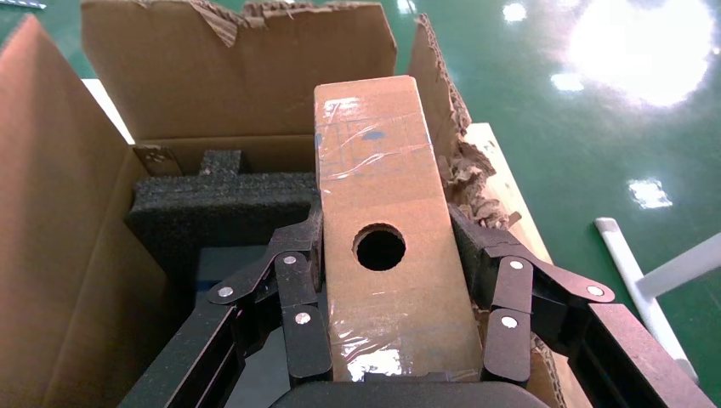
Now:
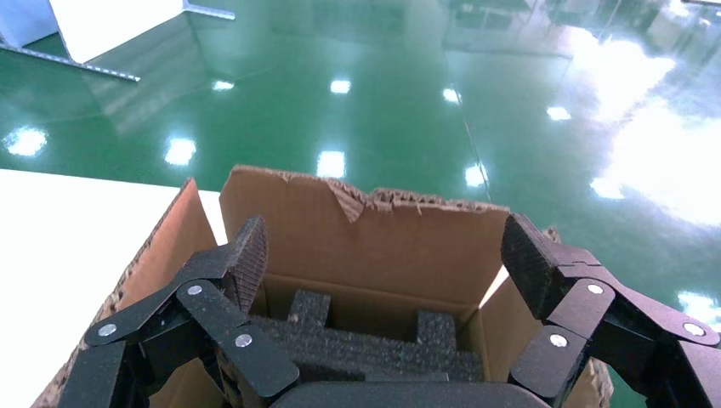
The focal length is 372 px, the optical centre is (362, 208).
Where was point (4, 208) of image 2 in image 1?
out of view
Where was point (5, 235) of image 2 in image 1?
out of view
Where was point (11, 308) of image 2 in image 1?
out of view
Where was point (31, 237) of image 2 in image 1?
out of view
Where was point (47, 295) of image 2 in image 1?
out of view
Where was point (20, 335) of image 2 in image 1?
out of view
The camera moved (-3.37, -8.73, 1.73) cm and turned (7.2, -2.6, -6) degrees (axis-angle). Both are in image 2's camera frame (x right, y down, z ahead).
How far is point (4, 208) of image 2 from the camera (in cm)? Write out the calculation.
In image 1: out of view, so can't triangulate
Estimated depth: about 48.0 cm
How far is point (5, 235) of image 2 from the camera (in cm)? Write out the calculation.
In image 1: out of view, so can't triangulate
Estimated depth: about 45.5 cm
